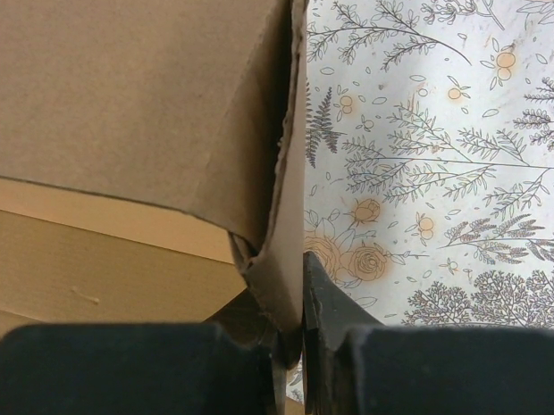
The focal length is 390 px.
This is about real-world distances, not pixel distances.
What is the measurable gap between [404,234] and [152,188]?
255mm

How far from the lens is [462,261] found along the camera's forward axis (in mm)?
279

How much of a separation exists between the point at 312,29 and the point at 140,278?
216 mm

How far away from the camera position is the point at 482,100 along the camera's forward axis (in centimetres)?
27.2

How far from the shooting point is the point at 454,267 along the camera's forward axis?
28.0 cm

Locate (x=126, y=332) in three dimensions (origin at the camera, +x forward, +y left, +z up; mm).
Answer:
(34, 13, -11)

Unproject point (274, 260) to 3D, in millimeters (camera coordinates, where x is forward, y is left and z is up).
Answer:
(74, 0, -10)

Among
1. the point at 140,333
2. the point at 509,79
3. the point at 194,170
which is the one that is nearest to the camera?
the point at 140,333

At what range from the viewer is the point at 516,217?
0.271 m

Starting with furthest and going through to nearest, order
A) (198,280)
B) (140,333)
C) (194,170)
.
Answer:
(198,280) → (194,170) → (140,333)

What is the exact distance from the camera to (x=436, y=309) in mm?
283

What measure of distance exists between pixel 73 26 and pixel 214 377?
7.1 centimetres

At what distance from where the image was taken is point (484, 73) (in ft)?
0.890

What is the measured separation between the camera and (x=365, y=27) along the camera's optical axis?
11.19 inches

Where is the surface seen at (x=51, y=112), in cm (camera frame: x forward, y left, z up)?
(6.6, 3.7, 1.6)

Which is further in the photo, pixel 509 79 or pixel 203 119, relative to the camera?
pixel 509 79

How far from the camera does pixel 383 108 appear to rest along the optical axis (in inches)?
11.19

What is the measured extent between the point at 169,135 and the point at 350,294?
0.837 ft

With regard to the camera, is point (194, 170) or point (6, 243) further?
point (6, 243)

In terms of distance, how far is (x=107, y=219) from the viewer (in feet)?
0.771

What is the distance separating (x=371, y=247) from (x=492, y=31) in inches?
7.07
